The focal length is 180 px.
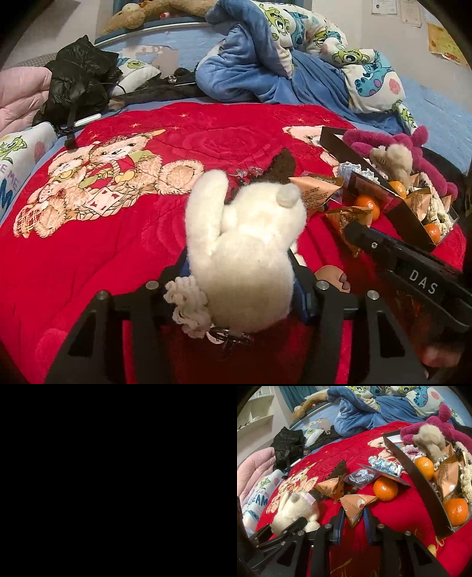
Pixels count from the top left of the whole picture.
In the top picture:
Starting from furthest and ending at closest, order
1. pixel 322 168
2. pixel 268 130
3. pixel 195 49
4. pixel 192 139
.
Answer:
pixel 195 49 > pixel 268 130 > pixel 192 139 > pixel 322 168

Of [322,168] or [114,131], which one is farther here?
[114,131]

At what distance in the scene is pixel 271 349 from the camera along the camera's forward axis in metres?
0.09

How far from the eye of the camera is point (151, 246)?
5.75 inches

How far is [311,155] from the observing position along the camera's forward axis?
0.30 metres

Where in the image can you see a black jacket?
[79,73]

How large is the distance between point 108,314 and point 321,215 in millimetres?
205

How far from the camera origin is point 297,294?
2.83 inches

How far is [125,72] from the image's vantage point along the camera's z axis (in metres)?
0.66

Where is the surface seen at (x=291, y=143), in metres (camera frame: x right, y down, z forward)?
(0.110, -0.118, 0.339)

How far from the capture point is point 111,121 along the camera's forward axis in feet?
1.35

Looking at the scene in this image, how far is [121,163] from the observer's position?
250mm

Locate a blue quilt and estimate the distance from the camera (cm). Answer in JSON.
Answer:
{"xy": [265, 65], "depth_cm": 60.1}

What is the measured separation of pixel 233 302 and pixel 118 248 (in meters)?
0.13

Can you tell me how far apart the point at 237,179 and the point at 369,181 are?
161 millimetres

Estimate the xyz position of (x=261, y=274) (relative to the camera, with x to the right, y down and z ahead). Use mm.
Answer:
(10, 30, 70)

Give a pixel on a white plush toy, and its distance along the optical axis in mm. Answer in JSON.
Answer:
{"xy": [247, 254], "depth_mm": 76}

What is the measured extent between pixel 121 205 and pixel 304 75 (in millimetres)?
849

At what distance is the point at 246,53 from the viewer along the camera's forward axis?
1.758ft

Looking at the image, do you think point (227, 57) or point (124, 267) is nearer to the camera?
point (124, 267)
